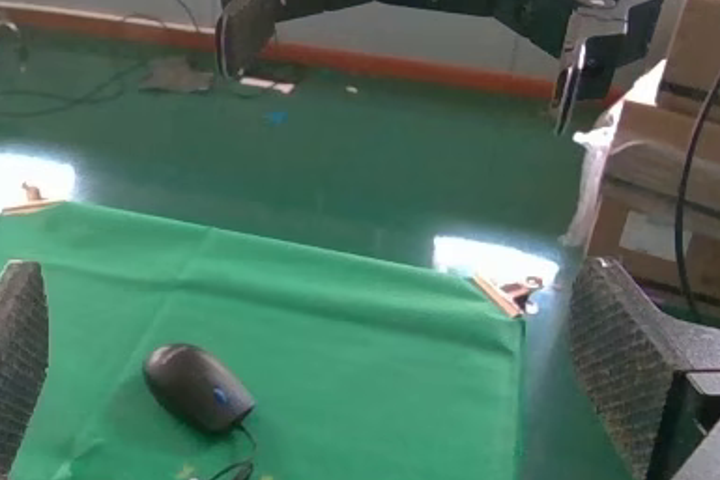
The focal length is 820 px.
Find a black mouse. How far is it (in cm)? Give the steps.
Location: (201, 391)
Opposite edges: (174, 413), (219, 360)
Size in pixels = √((219 − 174)² + (413 − 360)²) = 70 px
Physical size ≈ 6.2 cm
Distance from the camera = focal length × physical size / size in pixels = 820 × 6.2 / 70 = 72.6 cm
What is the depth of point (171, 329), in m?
0.822
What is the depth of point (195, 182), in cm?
165.4
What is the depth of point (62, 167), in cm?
168.4
